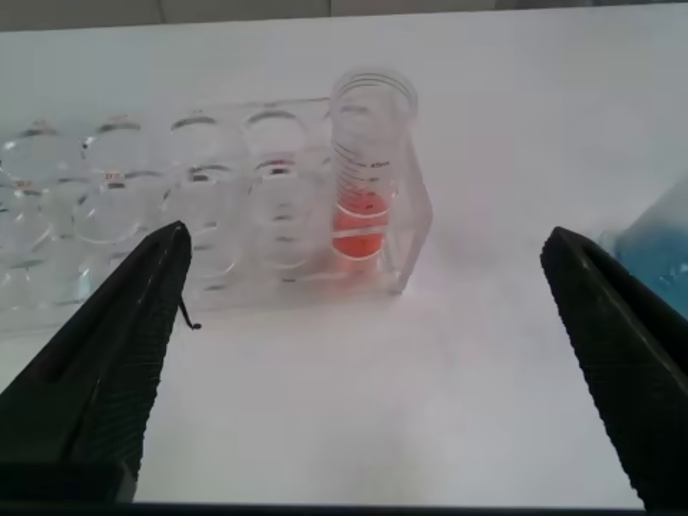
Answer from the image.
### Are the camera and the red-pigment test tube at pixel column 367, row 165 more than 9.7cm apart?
Yes.

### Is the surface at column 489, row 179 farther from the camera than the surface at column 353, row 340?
Yes.

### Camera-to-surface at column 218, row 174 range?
21.1cm.

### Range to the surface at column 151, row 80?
32.4cm.

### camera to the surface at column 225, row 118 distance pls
22.3cm.

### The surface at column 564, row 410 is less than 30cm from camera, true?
Yes.

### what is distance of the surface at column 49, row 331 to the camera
23.1cm.

